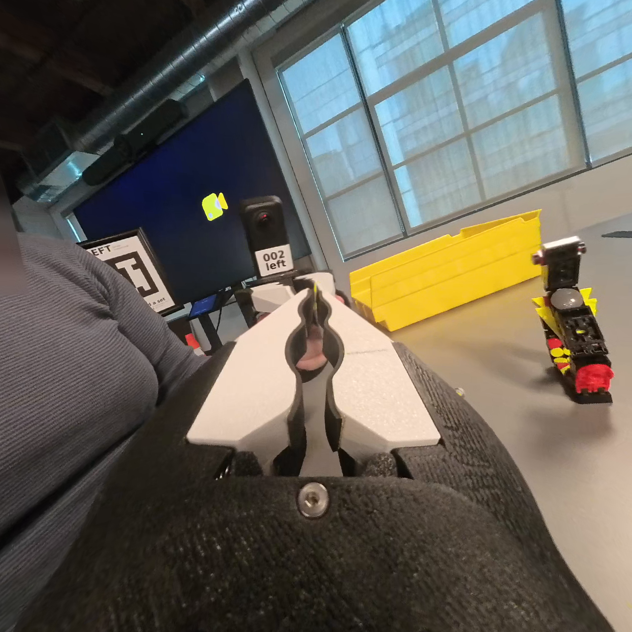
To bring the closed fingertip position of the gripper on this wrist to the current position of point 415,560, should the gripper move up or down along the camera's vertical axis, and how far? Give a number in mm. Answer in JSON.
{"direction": "down", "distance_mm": 53}

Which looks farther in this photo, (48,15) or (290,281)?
(48,15)

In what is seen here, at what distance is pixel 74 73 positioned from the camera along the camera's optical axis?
2214 mm

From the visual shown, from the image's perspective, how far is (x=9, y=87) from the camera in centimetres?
223.2

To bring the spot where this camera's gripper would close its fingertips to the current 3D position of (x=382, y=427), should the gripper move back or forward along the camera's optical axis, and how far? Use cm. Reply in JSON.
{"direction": "back", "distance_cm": 8.6}

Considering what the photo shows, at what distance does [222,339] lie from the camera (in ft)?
10.568

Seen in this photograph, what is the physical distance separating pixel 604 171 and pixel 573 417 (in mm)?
3262

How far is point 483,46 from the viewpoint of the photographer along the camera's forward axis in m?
2.261

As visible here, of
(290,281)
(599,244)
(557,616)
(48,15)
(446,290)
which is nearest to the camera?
(557,616)

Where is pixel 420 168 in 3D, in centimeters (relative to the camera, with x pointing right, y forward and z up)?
(103.7, 262.4, 145.7)

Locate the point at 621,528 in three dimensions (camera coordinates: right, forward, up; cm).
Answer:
(13.1, 11.3, -9.1)

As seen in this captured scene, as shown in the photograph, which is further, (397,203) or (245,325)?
(245,325)

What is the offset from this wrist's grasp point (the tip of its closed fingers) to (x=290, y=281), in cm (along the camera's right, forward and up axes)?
(-2.5, 10.5, 2.0)

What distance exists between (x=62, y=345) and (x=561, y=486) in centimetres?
41.2

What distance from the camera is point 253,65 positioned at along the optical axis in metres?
2.621

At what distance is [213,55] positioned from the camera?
217.5 centimetres

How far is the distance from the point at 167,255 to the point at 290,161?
1.802m

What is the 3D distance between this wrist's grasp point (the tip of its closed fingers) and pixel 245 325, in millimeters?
3084

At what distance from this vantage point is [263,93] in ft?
8.931

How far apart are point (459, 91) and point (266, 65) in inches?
73.86

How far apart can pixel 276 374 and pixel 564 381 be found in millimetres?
236

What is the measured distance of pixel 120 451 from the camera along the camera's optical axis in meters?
0.286

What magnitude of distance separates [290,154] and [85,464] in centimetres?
321.6

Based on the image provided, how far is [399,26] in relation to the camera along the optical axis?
237.4cm

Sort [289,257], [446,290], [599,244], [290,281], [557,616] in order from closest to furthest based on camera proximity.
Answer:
[557,616]
[290,281]
[289,257]
[446,290]
[599,244]

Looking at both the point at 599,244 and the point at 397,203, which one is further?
the point at 397,203

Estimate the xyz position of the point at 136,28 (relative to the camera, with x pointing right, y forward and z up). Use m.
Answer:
(-1.539, 2.273, 2.468)
